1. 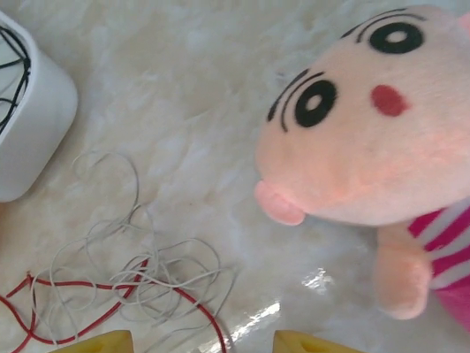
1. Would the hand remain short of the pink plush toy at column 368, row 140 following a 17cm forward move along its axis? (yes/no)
No
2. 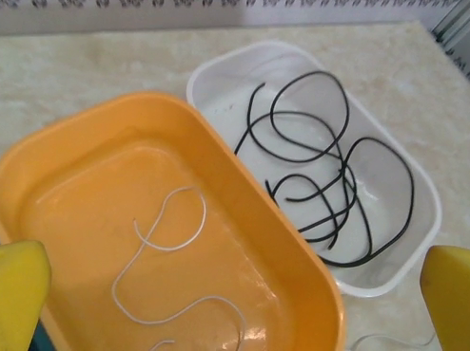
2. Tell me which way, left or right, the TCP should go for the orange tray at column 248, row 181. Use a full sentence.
Compared with the jaws, the orange tray at column 248, row 181 is off to the right.
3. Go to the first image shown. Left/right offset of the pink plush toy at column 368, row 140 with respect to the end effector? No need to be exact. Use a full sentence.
The side-to-side move that centers the gripper on the pink plush toy at column 368, row 140 is 7cm to the right.
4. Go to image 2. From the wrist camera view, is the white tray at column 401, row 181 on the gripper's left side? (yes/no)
No
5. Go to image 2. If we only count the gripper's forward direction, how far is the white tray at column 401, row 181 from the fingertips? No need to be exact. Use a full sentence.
Counting only the direction the gripper points, the white tray at column 401, row 181 is ahead of the jaw tips by 24cm.
